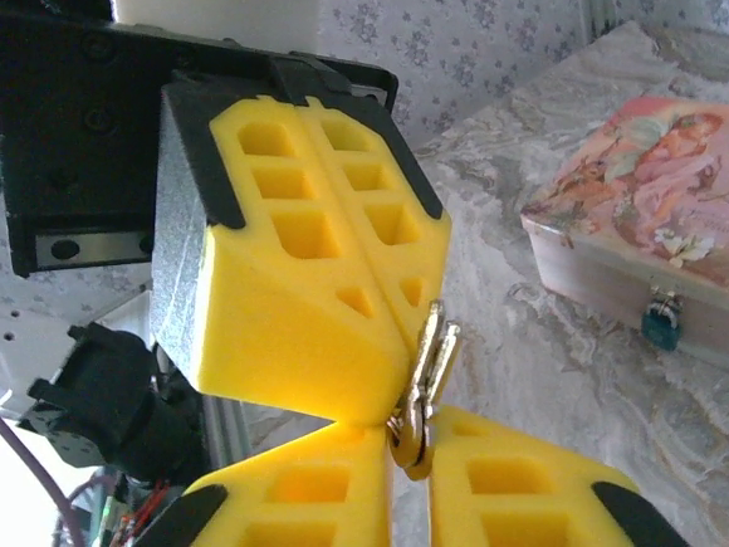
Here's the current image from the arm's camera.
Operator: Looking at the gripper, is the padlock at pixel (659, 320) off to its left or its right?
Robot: right
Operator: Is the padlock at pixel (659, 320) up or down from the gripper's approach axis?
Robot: down
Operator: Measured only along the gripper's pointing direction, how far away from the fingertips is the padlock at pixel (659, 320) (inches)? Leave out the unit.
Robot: 8.2
